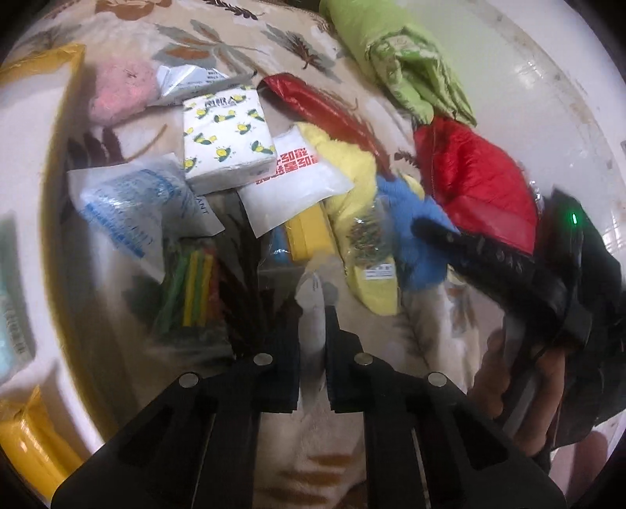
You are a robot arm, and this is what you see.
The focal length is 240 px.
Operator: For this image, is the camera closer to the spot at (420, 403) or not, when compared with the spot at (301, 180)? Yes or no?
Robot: Yes
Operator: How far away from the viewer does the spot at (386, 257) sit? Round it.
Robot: Approximately 20 cm.
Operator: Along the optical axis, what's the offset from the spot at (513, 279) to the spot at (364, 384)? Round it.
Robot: -4 cm.
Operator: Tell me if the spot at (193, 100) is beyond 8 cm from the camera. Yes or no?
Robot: Yes
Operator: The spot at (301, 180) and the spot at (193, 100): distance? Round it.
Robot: Roughly 10 cm in a straight line.
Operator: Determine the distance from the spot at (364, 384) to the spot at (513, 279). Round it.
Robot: About 12 cm.
